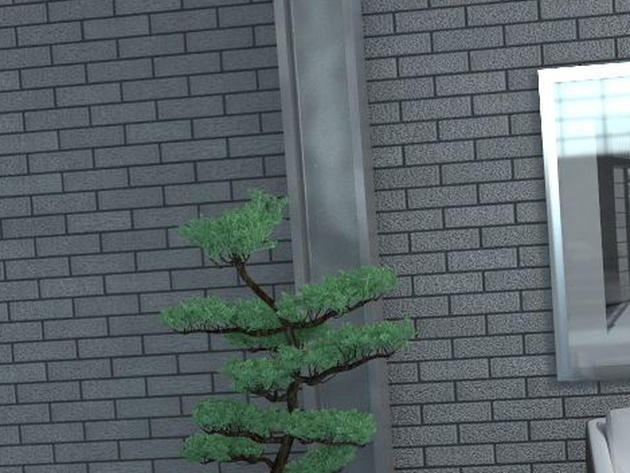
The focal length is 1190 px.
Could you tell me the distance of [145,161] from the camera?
4113mm

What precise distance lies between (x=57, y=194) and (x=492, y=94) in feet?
5.00

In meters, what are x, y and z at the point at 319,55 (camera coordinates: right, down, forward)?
(0.02, -0.56, 3.77)

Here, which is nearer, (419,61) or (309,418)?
(309,418)

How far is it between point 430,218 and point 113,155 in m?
1.10

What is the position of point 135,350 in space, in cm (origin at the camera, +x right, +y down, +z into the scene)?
(-62, 39, 413)

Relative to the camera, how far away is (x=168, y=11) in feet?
13.4

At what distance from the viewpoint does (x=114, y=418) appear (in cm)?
415

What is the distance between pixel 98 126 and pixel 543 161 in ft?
4.94

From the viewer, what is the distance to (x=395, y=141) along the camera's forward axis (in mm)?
3942

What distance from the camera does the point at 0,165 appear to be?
4217 mm

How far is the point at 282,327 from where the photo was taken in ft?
9.13

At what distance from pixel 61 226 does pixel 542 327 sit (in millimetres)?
1676

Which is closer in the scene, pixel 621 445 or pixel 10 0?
pixel 621 445

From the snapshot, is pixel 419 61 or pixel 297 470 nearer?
pixel 297 470

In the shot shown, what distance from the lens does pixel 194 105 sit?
160 inches

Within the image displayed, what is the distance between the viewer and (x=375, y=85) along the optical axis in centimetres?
395

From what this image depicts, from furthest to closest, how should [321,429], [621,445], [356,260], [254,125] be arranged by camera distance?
[254,125] → [356,260] → [621,445] → [321,429]

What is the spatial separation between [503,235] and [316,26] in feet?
2.95

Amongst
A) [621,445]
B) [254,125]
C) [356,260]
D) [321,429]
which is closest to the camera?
[321,429]

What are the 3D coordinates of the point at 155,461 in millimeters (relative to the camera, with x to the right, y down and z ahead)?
(-550, 778, 4125)

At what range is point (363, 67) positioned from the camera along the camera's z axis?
3.81m

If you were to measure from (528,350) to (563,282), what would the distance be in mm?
250
